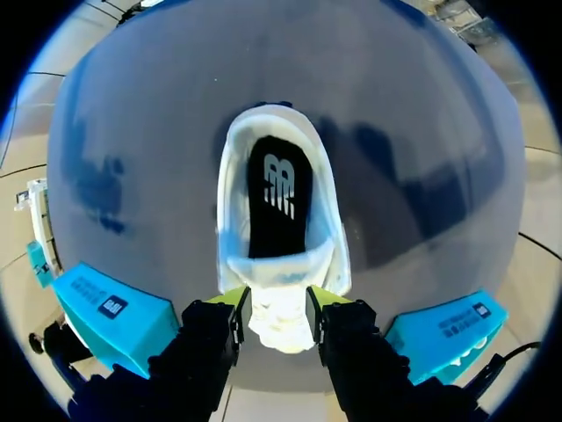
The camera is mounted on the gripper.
- depth at pixel (399, 288): 9 inches
- est. distance pixel (169, 256) to pixel (164, 158): 6 inches
- pixel (164, 158) depth (from camera): 8 inches
- farthest of pixel (359, 210) and pixel (270, 185): pixel (359, 210)
- pixel (359, 210) distance from pixel (270, 185): 5 inches
- pixel (399, 288) to pixel (162, 316) dist: 16 inches
- range to pixel (169, 256): 10 inches
- measured depth of pixel (162, 316): 9 inches
